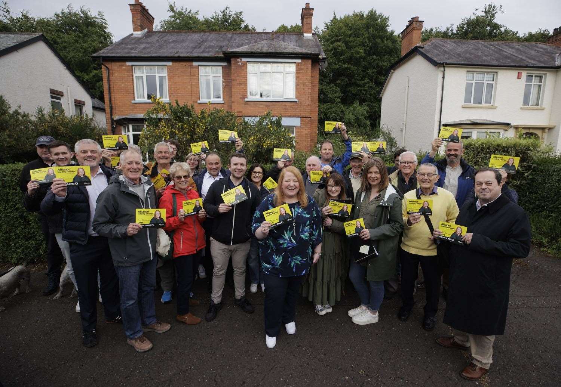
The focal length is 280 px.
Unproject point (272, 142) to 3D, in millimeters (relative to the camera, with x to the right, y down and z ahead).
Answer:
(-223, -1425, 7797)

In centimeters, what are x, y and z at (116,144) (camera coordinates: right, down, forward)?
(-261, -78, 449)

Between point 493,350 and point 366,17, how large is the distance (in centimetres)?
3570

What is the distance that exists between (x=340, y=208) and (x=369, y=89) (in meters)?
29.2

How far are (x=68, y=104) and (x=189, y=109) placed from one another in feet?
48.0

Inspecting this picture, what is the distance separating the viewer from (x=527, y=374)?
2.92m

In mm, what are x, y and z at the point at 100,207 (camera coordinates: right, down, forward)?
(-1852, 148, 2895)

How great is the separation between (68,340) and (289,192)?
3.29 metres

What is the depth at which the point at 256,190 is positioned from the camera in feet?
13.1

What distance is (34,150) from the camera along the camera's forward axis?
9.98 meters

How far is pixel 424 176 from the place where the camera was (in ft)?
11.3

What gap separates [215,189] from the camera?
380 centimetres

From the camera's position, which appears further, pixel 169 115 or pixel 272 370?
pixel 169 115

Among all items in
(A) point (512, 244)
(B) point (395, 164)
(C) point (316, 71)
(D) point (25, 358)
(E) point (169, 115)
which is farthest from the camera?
(C) point (316, 71)

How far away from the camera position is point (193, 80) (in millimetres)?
16406

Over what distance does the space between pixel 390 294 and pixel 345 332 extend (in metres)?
1.28

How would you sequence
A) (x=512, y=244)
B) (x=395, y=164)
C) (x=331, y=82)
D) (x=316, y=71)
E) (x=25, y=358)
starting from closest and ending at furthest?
(x=512, y=244) → (x=25, y=358) → (x=395, y=164) → (x=316, y=71) → (x=331, y=82)

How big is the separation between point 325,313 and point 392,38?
34144 millimetres

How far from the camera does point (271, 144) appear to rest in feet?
25.5

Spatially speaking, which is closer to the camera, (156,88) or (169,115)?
(169,115)

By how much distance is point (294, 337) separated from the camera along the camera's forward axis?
11.5 feet

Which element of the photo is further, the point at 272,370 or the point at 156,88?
the point at 156,88

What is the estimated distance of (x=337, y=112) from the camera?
27281mm
